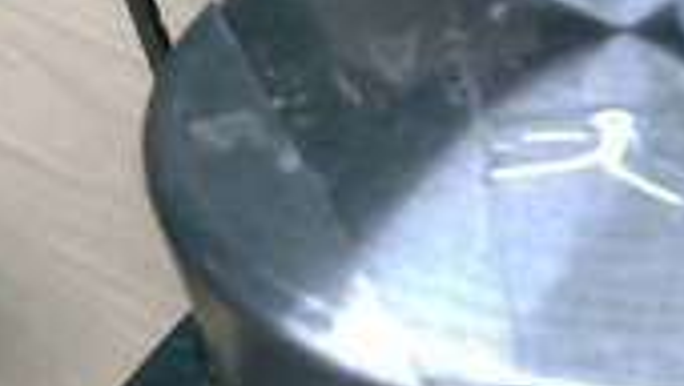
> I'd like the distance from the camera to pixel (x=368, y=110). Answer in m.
0.066 meters
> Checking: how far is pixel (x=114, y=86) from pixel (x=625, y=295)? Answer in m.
0.349 meters
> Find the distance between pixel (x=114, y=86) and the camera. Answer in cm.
37.9 centimeters
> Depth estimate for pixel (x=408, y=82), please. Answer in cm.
6.8 centimeters
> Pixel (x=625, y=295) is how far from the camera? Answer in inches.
2.0 inches
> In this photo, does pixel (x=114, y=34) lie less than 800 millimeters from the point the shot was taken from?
Yes
